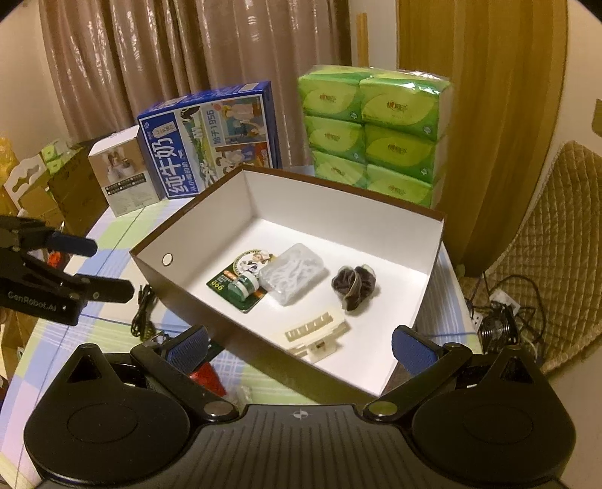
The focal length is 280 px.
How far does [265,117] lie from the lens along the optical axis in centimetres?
47.0

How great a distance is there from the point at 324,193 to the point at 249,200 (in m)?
0.16

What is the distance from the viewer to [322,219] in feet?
1.45

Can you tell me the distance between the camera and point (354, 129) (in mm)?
443

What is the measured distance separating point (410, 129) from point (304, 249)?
24.8 centimetres

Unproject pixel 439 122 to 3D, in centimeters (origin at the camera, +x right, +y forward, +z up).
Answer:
(19.9, 33.9, 20.1)

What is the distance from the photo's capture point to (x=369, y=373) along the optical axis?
309 mm

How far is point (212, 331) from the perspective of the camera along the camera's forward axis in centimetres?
31.2

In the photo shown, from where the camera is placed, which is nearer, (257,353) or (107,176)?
(257,353)

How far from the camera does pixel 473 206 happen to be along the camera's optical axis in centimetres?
70.6

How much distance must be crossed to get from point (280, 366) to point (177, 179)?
19.75 inches

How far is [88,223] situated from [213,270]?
1080 millimetres

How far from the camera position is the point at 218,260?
0.46m

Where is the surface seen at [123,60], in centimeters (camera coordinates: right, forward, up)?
(-95.7, 98.3, 106.8)

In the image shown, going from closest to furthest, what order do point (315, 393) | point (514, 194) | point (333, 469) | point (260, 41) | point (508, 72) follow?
1. point (333, 469)
2. point (315, 393)
3. point (508, 72)
4. point (514, 194)
5. point (260, 41)

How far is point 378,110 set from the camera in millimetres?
385

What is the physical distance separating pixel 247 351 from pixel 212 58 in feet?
4.51

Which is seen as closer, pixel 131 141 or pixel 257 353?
pixel 257 353

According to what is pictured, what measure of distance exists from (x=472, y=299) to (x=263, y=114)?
70.2cm

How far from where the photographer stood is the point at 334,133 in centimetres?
47.8

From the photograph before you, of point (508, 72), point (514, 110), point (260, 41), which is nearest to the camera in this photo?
point (508, 72)

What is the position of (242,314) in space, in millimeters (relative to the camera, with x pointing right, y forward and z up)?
(-83, 382, -75)

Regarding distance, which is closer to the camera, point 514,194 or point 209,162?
point 209,162
